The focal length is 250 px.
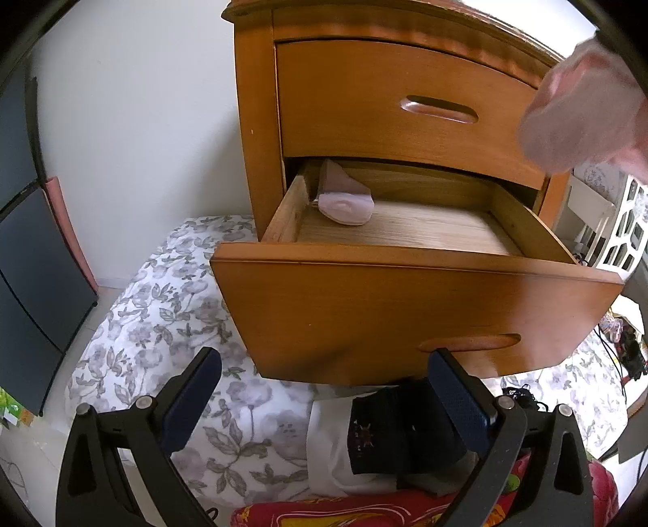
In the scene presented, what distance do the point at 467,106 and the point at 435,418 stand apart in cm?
33.2

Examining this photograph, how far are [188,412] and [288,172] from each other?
30.0cm

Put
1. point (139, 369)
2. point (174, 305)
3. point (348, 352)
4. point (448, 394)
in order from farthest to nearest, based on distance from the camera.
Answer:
point (174, 305)
point (139, 369)
point (348, 352)
point (448, 394)

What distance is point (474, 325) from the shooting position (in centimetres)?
15.3

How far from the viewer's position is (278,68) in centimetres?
19.9

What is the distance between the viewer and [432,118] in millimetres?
224

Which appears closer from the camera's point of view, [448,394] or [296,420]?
[448,394]

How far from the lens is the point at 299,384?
344 millimetres

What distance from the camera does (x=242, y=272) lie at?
13.6 centimetres

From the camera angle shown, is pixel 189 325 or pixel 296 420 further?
pixel 189 325

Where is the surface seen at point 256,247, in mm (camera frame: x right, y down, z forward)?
(-38, -18, 136)

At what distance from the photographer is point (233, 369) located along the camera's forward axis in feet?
1.19

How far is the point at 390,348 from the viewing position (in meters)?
0.17

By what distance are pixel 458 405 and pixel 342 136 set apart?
28.0 cm

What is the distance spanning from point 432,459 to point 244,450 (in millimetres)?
243

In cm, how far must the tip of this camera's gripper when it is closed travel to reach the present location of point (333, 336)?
4.0

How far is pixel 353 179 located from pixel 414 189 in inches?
4.30

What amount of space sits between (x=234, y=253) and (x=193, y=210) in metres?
0.79

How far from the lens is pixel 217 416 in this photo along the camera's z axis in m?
0.30

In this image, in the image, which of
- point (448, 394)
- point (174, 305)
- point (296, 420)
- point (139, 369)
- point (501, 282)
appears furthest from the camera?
point (174, 305)

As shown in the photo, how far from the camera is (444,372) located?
0.301 ft

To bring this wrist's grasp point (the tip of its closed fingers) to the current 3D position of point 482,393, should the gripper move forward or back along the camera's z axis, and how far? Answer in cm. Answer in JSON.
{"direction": "back", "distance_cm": 6.2}

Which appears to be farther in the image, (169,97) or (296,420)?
(169,97)

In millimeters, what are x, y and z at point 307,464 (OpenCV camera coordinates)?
(-20, 239, 255)

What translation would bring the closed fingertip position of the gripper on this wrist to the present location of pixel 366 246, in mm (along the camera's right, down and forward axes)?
(24, -52, 1)

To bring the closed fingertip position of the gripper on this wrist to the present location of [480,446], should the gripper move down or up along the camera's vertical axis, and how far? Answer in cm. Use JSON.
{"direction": "down", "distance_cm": 2.0}

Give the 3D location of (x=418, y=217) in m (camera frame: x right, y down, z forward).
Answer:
(0.151, -0.096, 0.364)
